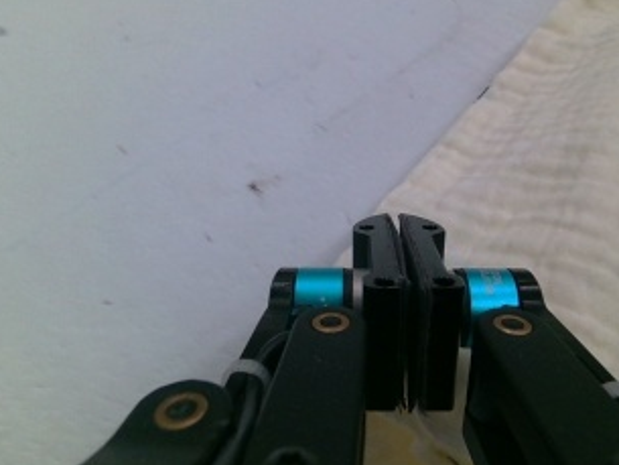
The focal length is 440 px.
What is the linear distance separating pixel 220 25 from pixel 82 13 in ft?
0.228

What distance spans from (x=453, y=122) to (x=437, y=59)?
0.142ft

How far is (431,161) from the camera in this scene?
7.18 inches

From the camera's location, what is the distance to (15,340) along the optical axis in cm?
14.8

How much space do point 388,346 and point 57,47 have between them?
0.221 meters

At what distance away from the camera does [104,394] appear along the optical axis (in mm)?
138

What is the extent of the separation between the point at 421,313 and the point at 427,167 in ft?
0.371

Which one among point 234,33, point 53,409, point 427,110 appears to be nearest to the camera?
point 53,409

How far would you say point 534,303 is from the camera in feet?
0.259

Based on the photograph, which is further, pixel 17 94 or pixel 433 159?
pixel 17 94

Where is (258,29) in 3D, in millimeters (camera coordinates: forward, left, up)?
(227, 25, 103)

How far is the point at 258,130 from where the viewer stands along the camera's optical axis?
7.55 inches

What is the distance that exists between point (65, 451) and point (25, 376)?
0.027 meters

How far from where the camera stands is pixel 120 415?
0.135 m

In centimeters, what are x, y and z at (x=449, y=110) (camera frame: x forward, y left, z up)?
(19.8, -6.5, 5.6)

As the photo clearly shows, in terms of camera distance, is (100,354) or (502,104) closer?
(100,354)

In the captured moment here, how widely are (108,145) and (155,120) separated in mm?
21

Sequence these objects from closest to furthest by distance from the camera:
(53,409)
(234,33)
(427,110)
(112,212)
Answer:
(53,409) < (112,212) < (427,110) < (234,33)

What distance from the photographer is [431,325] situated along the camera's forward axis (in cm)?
7.6

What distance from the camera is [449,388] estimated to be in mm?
78

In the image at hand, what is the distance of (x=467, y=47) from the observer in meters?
0.221

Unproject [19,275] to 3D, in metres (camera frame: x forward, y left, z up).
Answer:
(0.159, 0.098, -0.014)
